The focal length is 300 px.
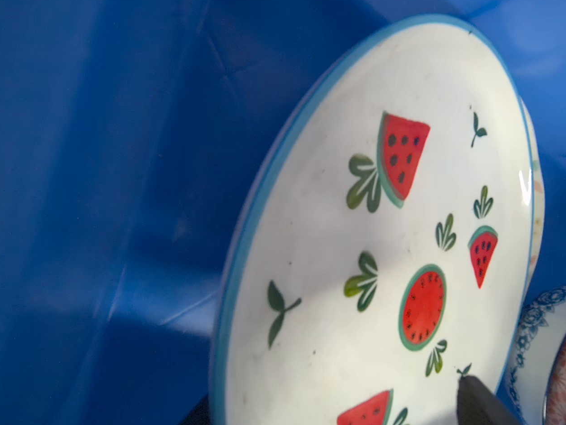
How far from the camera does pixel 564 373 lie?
130 millimetres

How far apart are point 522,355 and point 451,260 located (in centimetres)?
8.5

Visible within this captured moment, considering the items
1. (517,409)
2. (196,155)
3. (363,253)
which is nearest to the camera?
(363,253)

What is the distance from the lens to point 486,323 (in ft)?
0.476

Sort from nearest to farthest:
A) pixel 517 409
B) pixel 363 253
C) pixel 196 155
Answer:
1. pixel 363 253
2. pixel 196 155
3. pixel 517 409

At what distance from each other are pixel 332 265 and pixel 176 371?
0.291 feet

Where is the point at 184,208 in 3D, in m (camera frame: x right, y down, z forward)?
(-0.037, -0.001, 0.131)

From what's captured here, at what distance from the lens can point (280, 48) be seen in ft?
0.440

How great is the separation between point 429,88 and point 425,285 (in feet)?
0.251

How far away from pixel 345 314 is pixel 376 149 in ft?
0.174

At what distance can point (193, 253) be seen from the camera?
0.441 ft

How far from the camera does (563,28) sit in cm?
10.6

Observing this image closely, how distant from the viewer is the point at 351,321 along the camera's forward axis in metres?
0.101

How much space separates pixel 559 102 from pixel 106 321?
0.784 feet

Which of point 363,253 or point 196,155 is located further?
point 196,155

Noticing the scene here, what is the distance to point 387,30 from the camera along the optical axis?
87mm

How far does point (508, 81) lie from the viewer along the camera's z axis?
0.392 ft

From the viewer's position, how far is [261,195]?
0.215 ft

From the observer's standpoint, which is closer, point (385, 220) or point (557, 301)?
point (385, 220)

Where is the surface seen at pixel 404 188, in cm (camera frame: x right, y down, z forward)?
(4.7, -0.9, 11.1)

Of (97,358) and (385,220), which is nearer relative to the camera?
(385,220)

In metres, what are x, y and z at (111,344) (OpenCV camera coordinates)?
(-0.064, 0.048, 0.131)

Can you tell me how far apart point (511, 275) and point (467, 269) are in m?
0.038
